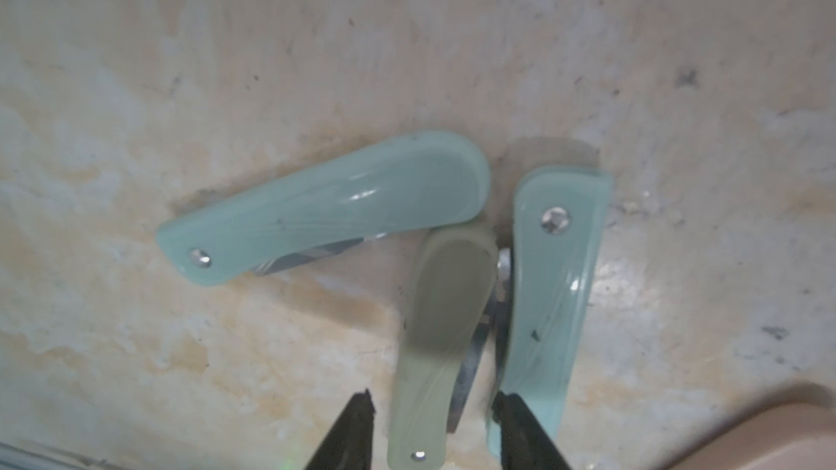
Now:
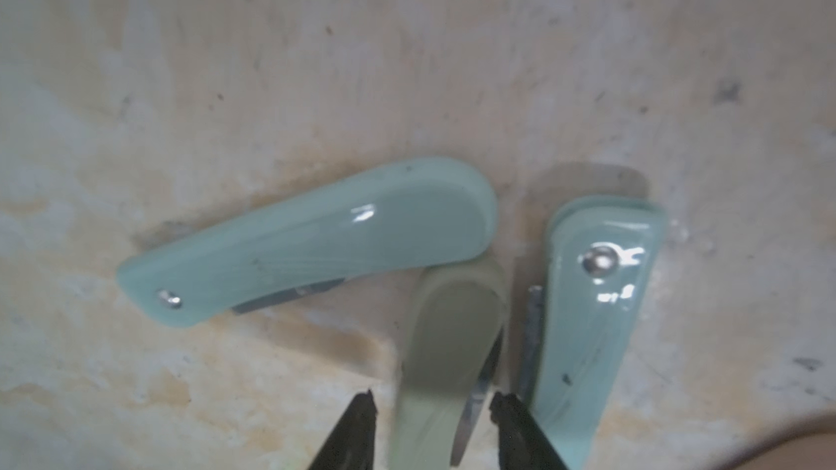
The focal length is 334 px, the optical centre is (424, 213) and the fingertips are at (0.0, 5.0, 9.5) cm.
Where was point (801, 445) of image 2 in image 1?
[775, 414]
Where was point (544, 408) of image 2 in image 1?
[517, 363]
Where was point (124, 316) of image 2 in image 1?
[155, 280]
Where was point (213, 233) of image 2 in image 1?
[243, 196]
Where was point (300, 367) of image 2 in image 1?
[311, 332]
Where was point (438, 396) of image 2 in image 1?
[436, 355]
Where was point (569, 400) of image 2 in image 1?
[539, 356]
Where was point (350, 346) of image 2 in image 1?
[358, 311]
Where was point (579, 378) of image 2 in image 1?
[546, 334]
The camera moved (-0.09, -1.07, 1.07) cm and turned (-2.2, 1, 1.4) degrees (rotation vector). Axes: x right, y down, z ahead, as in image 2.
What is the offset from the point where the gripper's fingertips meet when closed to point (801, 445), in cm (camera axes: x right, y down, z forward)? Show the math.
Match in image 1: (775, 414)
Lens distortion: small
Without the rotation = (775, 414) rotated by (2.2, -1, -1.4) degrees = (760, 385)
Disparity in y = 385 - 445 = -60 px
Pixels from centre = 385 - 213 = 172 px
Depth = (focal length · move down - pixels from centre · move ahead) / disparity = (334 · (-1.07) - 172 · 1.07) / (-60) = (-357.38 - 184.04) / (-60) = -541.42 / (-60) = 9.0 cm
Right of the camera ≈ 10.3 cm
Down from the camera ≈ 5.9 cm
Offset = (right, down, depth) - fingertips = (10.3, 5.9, 9.0) - (0.0, 5.0, 9.5) = (10.3, 0.9, -0.5) cm
Between the fingers? no
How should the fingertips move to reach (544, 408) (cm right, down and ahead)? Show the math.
Match in image 1: (517, 363)
Lens distortion: small
Without the rotation = (517, 363) rotated by (2.2, -1, -1.4) degrees = (513, 345)
Disparity in y = 345 - 408 = -63 px
Pixels from centre = 345 - 213 = 132 px
Depth = (focal length · move down - pixels from centre · move ahead) / disparity = (334 · (-1.07) - 132 · 1.07) / (-63) = (-357.38 - 141.24) / (-63) = -498.62 / (-63) = 7.9 cm
Right of the camera ≈ 2.8 cm
Down from the camera ≈ 4.3 cm
Offset = (right, down, depth) - fingertips = (2.8, 4.3, 7.9) - (0.0, 5.0, 9.5) = (2.8, -0.7, -1.6) cm
Between the fingers? maybe
